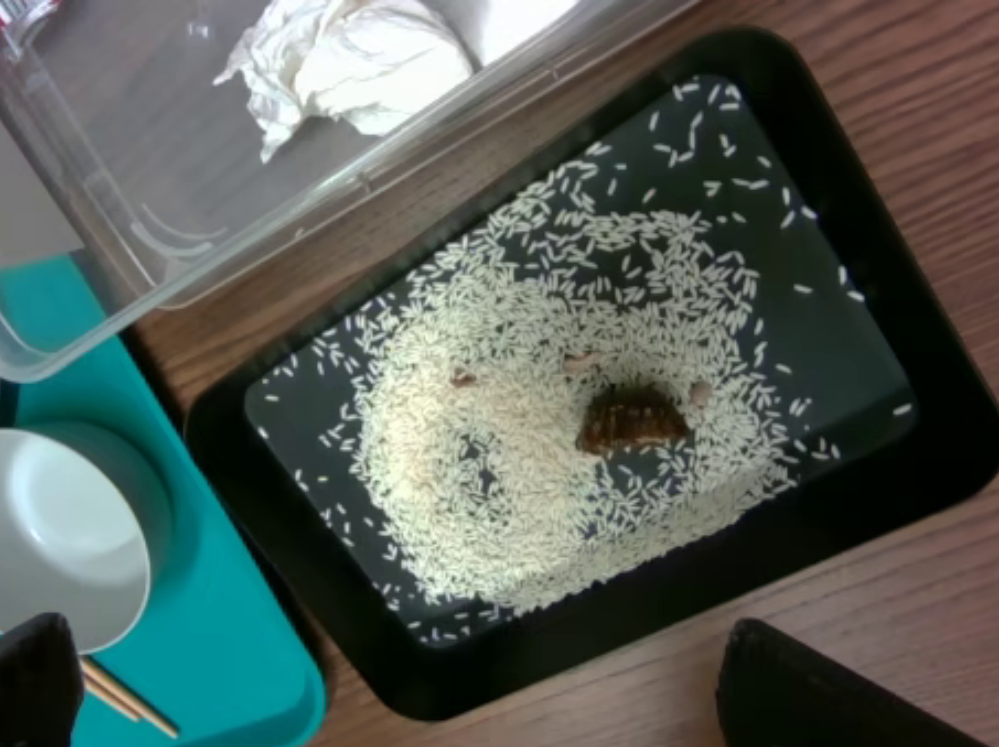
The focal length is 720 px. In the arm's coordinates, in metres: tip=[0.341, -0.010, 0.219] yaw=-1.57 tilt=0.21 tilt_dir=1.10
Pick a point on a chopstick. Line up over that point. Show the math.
Chopstick: at (100, 684)
Spot straight below the gripper: (498, 309)
Gap right in the picture ≈ -0.219 m
Gap up in the picture ≈ -0.233 m
Picture right, in the arm's axes = (cos(yaw), sin(yaw)) = (cos(-1.57), sin(-1.57)) = (0.001, -1.000)
Picture up, in the arm's axes = (-sin(yaw), cos(yaw)) = (1.000, 0.001)
Move = gap right × picture right + gap up × picture up = -0.219 × (0.001, -1.000) + (-0.233) × (1.000, 0.001) = (-0.233, 0.219) m
Goal = tip + move = (0.341, -0.010) + (-0.233, 0.219) = (0.108, 0.209) m
Distance to move = √((-0.233)² + 0.219²) = 0.320 m
Lined up already (within 0.02 m)? 0.320 ≥ 0.02, so no
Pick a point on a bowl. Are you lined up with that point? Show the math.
Bowl: at (45, 499)
Spot straight below the gripper: (498, 309)
Gap right in the picture ≈ -0.235 m
Gap up in the picture ≈ -0.115 m
Picture right, in the arm's axes = (cos(yaw), sin(yaw)) = (cos(-1.57), sin(-1.57)) = (0.001, -1.000)
Picture up, in the arm's axes = (-sin(yaw), cos(yaw)) = (1.000, 0.001)
Move = gap right × picture right + gap up × picture up = -0.235 × (0.001, -1.000) + (-0.115) × (1.000, 0.001) = (-0.115, 0.235) m
Goal = tip + move = (0.341, -0.010) + (-0.115, 0.235) = (0.226, 0.225) m
Distance to move = √((-0.115)² + 0.235²) = 0.262 m
Lined up (within 0.02 m)? 0.262 ≥ 0.02, so no
